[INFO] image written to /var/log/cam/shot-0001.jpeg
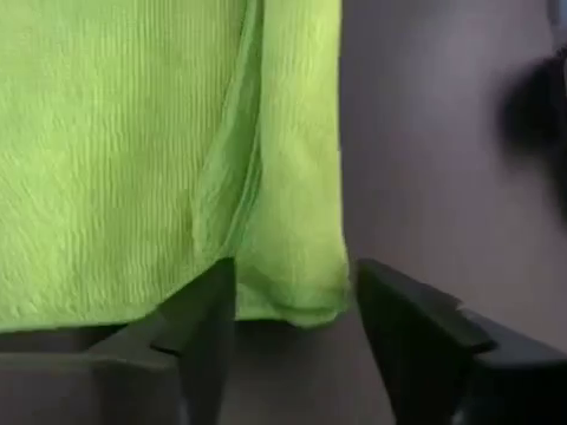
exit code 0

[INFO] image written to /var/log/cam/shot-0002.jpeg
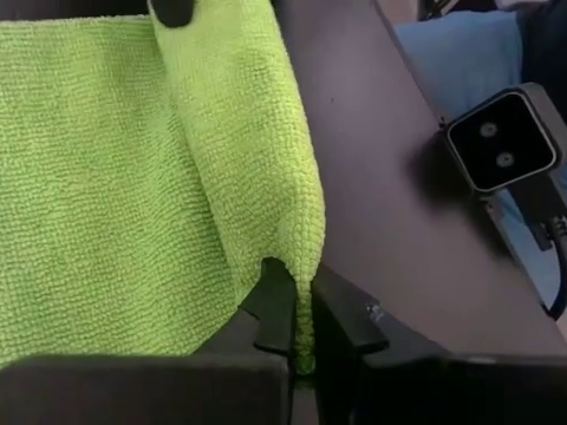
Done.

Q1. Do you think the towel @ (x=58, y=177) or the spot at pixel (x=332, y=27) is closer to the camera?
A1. the towel @ (x=58, y=177)

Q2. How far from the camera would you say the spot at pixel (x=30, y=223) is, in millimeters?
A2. 114mm

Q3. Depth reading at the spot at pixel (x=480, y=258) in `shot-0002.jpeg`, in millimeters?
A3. 212mm

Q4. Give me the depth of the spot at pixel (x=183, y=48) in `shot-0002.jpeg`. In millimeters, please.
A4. 126mm

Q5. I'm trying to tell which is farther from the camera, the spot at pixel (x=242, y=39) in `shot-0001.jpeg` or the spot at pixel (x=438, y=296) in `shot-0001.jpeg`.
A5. the spot at pixel (x=242, y=39) in `shot-0001.jpeg`

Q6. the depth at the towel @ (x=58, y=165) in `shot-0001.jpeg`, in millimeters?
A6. 105mm

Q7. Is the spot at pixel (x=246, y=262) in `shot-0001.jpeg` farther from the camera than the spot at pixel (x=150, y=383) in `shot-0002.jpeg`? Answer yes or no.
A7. yes

